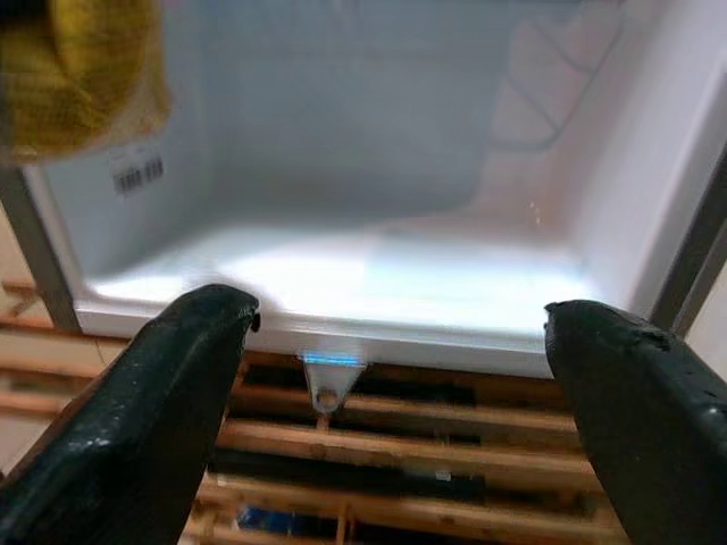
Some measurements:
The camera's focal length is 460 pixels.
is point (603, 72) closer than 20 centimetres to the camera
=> No.
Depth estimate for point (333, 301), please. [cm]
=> 33.6 centimetres.
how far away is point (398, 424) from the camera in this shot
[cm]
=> 29.6 centimetres.
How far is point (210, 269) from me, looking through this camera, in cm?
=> 36.5 centimetres.
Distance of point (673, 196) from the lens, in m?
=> 0.241 metres.
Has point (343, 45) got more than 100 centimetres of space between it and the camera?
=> No.
